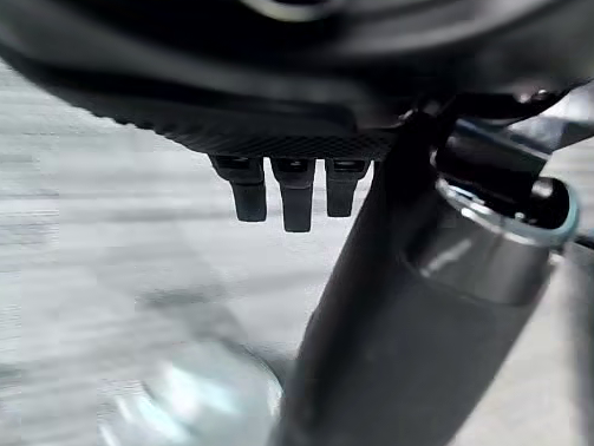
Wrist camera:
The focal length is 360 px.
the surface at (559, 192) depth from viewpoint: 2.2 inches.
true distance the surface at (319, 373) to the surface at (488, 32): 2.9 inches.
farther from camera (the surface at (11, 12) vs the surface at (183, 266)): The surface at (183, 266).
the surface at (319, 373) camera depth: 3.2 inches.
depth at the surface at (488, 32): 1.9 inches.
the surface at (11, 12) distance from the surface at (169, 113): 0.9 inches.
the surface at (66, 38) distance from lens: 2.2 inches.
